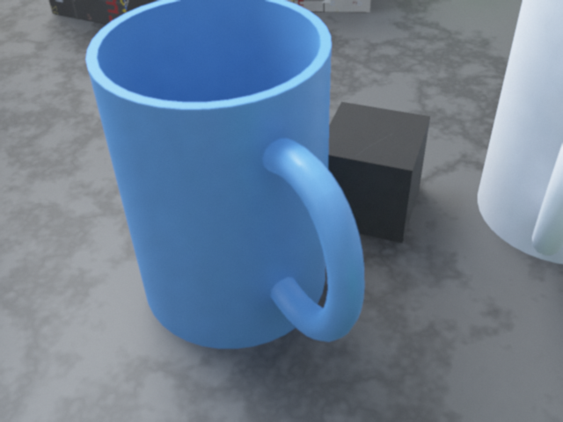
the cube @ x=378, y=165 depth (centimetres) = 24.1
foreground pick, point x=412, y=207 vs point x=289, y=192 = point x=289, y=192
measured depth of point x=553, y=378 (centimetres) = 21.3
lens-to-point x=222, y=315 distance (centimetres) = 21.3
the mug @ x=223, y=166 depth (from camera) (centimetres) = 17.2
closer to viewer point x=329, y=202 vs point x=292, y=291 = point x=329, y=202
